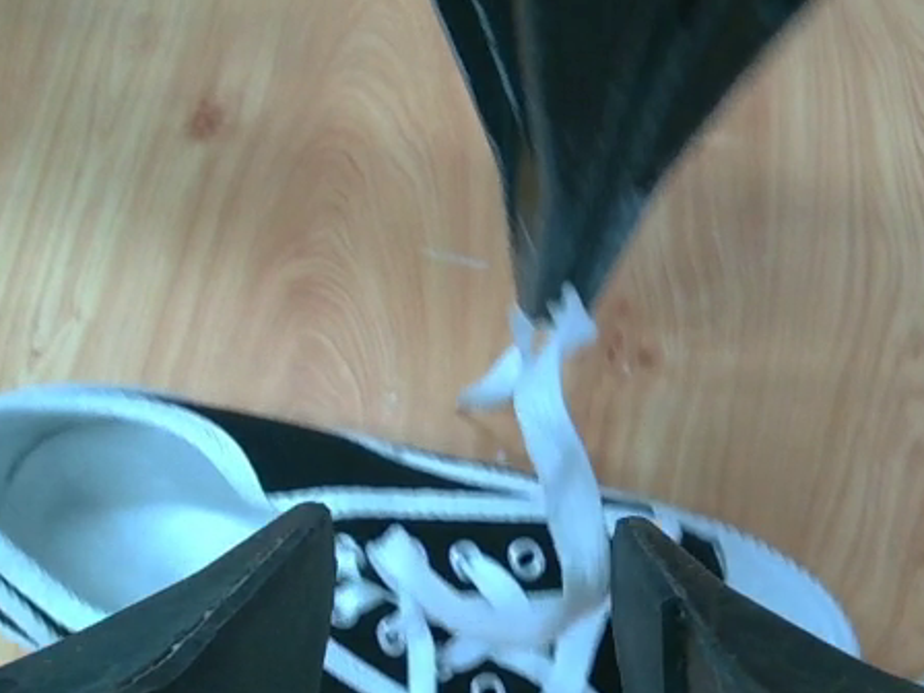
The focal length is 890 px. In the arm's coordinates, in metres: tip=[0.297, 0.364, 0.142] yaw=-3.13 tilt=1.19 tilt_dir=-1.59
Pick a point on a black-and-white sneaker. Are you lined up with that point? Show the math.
Black-and-white sneaker: at (91, 489)
Going straight down, the gripper lands at: (461, 586)
Gap right in the image ≈ -0.101 m
Gap up in the image ≈ 0.028 m
Image right, in the arm's axes = (cos(yaw), sin(yaw)) = (cos(-3.13), sin(-3.13)) = (-1.000, -0.012)
Image up, in the arm's axes = (-sin(yaw), cos(yaw)) = (0.012, -1.000)
Move = gap right × image right + gap up × image up = -0.101 × (-1.000, -0.012) + 0.028 × (0.012, -1.000) = (0.101, -0.027) m
New position = tip + move = (0.297, 0.364) + (0.101, -0.027) = (0.398, 0.337) m
Distance to move = √(0.101² + (-0.027)²) = 0.105 m
Lined up (within 0.02 m)? 0.105 ≥ 0.02, so no
